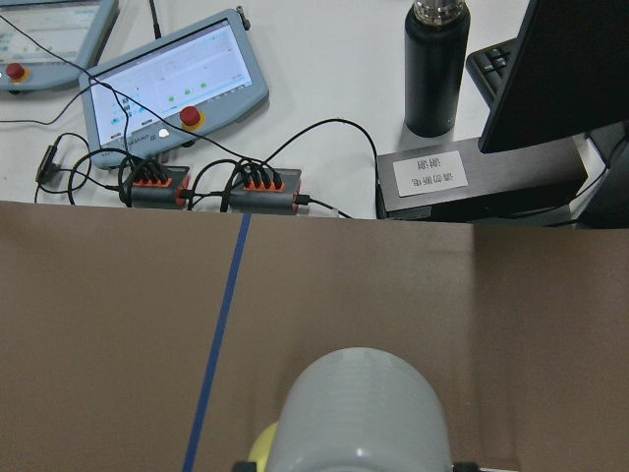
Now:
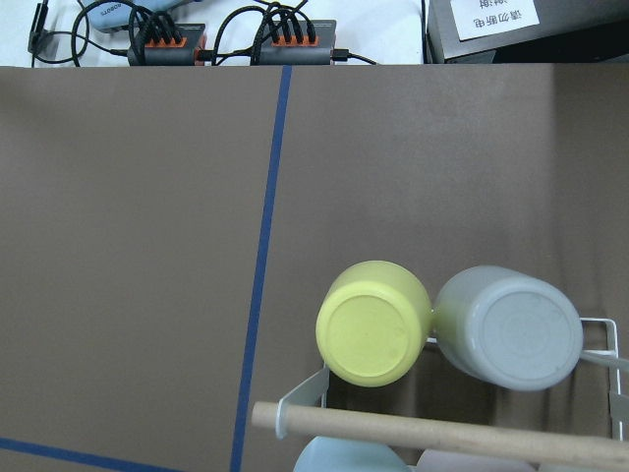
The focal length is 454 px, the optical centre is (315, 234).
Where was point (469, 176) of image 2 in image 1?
[398, 322]
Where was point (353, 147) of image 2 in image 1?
[297, 290]
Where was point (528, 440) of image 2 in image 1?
out of view
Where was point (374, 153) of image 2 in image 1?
[316, 296]
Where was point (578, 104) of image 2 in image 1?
[495, 261]
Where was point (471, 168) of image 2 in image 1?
[400, 315]
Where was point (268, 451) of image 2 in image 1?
out of view
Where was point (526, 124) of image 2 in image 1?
[450, 277]
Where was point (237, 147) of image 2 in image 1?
[196, 284]
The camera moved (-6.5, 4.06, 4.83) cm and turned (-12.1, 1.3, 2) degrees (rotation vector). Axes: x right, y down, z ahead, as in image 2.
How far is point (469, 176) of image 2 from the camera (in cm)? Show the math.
Same point in image 1: (398, 322)
Lens distortion: small
With the camera's turn undone = (398, 322) rotated by (12.1, -1.3, -2) degrees = (387, 222)
Parallax in x = 387 - 469 = -82 px
Pixels from centre = 387 - 315 = 72 px
Depth = (focal length × move right - pixels from centre × move ahead) / parallax = (454 × (-6.5) - 72 × 4.83) / (-82) = (-2951 - 347.76) / (-82) = -3298.76 / (-82) = 40.2 cm
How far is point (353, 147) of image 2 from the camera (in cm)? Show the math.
Same point in image 1: (297, 290)
Lens distortion: small
With the camera's turn undone = (297, 290) rotated by (12.1, -1.3, -2) degrees = (287, 195)
Parallax in x = 287 - 353 = -66 px
Pixels from centre = 287 - 315 = -28 px
Depth = (focal length × move right - pixels from centre × move ahead) / parallax = (454 × (-6.5) - (-28) × 4.83) / (-66) = (-2951 - (-135.24)) / (-66) = -2815.76 / (-66) = 42.7 cm
